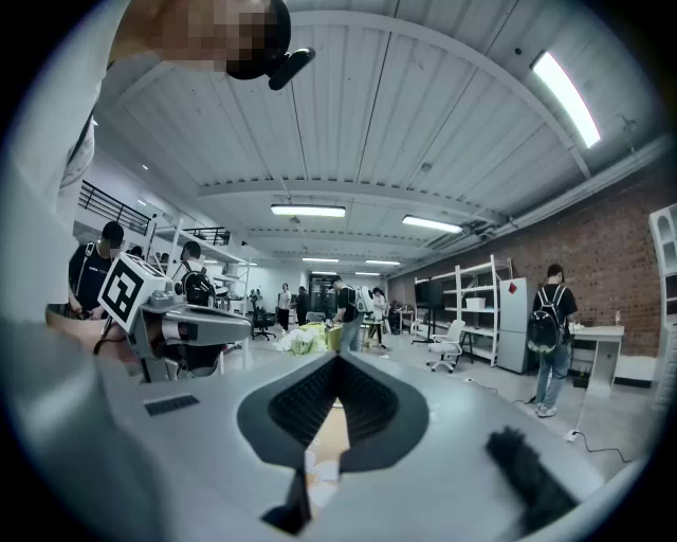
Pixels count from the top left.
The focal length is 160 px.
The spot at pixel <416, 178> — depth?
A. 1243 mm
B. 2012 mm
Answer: B.
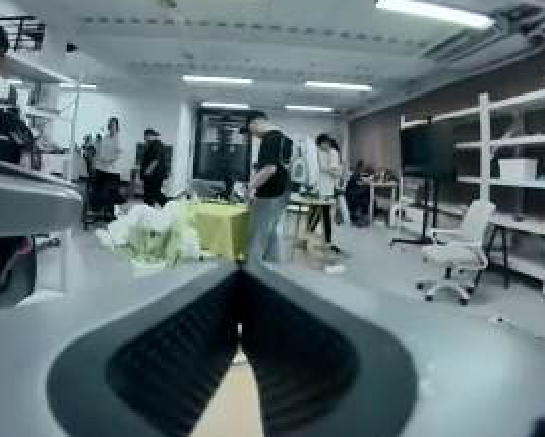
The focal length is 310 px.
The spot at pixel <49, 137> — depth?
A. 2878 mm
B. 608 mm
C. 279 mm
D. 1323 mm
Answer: A.
